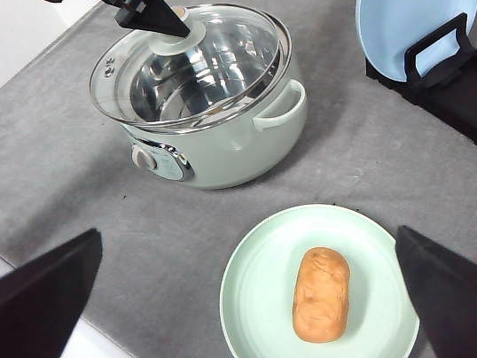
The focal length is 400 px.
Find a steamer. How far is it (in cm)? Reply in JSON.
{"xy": [223, 140], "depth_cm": 45.5}
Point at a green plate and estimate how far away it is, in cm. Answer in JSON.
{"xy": [250, 286], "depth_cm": 44.5}
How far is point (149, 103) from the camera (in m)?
0.553
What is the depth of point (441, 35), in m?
0.533
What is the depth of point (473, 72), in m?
0.558
